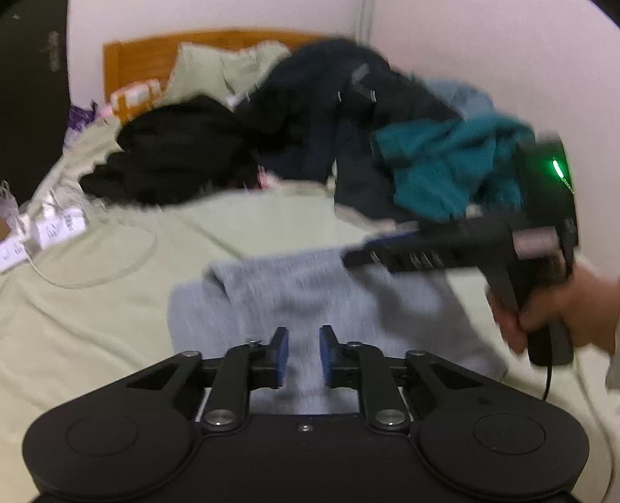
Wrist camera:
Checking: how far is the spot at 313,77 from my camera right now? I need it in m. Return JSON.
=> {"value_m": 0.553}
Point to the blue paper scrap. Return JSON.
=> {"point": null}
